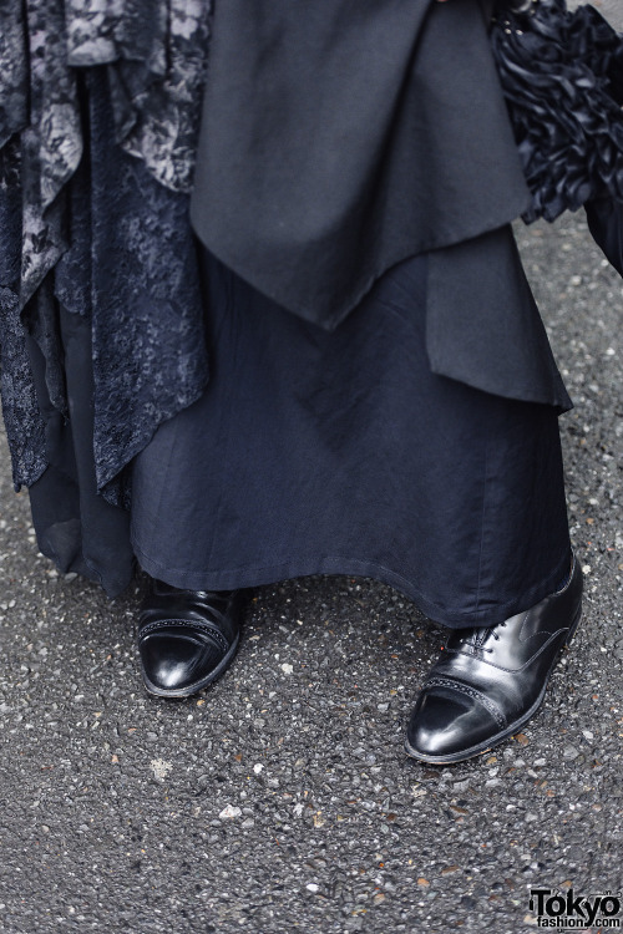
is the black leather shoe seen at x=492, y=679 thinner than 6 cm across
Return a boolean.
false
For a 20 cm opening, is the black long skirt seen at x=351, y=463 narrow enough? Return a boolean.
false
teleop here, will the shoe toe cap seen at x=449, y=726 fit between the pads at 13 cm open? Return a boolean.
true
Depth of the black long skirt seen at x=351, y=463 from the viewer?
143 cm
